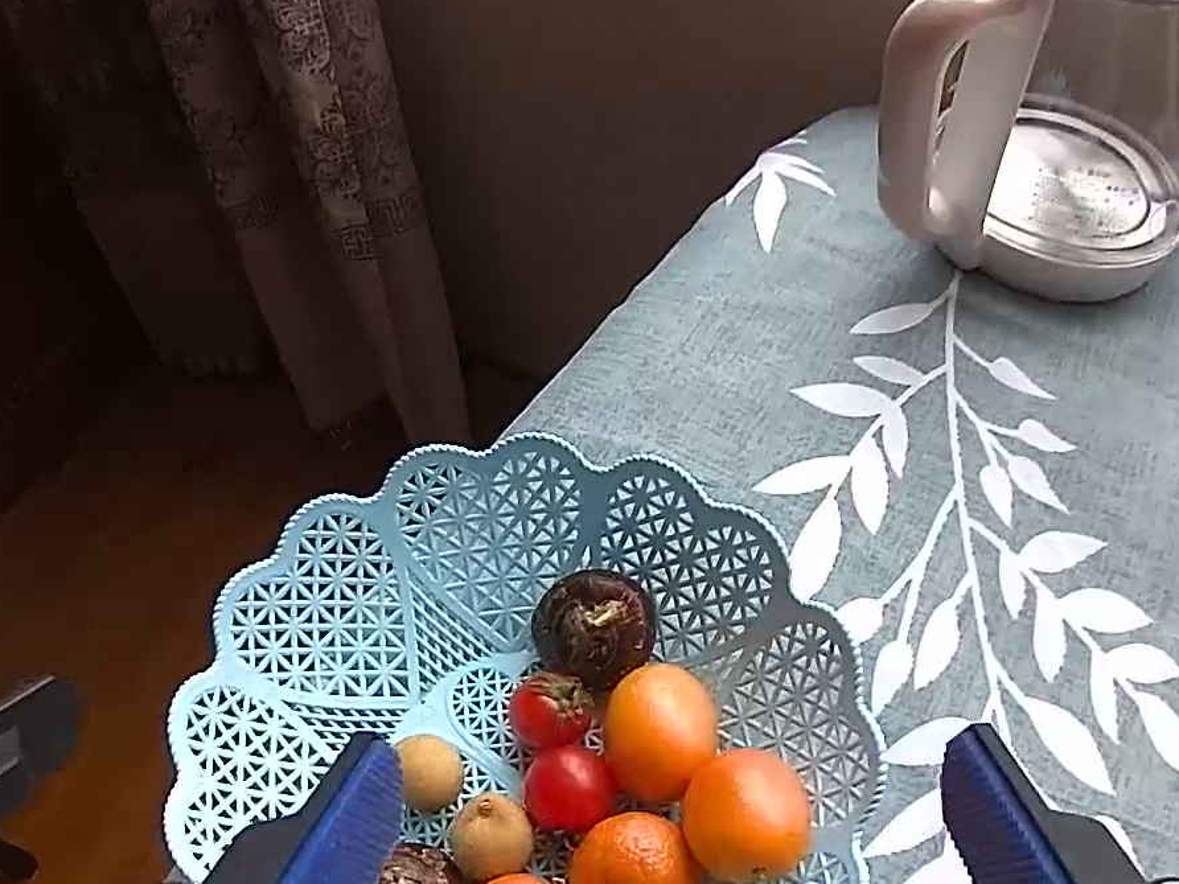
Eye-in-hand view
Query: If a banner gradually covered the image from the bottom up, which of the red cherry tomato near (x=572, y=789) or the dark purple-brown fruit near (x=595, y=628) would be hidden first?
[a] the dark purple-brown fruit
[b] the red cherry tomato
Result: b
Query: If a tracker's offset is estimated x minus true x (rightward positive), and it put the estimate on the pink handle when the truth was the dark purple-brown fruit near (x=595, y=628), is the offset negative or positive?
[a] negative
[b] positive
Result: b
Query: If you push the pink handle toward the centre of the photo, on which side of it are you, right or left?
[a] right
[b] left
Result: a
